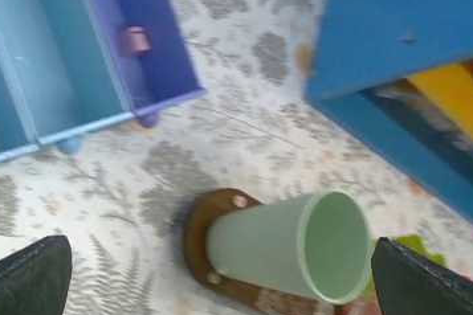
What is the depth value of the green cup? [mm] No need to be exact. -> approx. 434 millimetres
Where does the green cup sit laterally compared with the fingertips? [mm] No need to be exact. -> 81 millimetres right
